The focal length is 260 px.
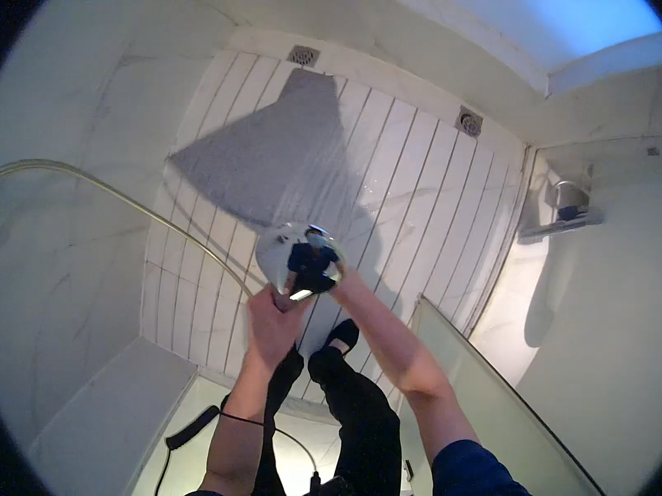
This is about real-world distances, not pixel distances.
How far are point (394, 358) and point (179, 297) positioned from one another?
0.804m

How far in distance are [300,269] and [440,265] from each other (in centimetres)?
65.3

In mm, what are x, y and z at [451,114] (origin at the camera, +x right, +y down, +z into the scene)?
(414, -467, 720)

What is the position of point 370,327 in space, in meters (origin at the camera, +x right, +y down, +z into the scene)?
(0.051, 0.104, 0.321)

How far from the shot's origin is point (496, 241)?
0.792 meters

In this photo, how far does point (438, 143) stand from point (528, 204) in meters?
0.439

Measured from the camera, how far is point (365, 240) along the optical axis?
77.2 centimetres

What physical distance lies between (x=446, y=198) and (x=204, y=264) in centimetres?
82.6

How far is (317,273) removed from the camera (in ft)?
1.015

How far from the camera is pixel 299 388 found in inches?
34.67

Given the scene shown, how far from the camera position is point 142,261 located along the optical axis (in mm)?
766

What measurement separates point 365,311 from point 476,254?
669 millimetres

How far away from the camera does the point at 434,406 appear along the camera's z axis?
0.815 ft

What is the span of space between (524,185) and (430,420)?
913 millimetres

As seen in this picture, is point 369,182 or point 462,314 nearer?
point 369,182

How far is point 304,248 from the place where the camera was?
0.985 feet

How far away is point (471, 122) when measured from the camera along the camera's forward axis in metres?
0.731

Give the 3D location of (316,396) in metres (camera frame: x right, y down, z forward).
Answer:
(-0.064, 0.597, 0.894)

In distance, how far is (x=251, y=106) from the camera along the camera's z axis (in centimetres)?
68.7
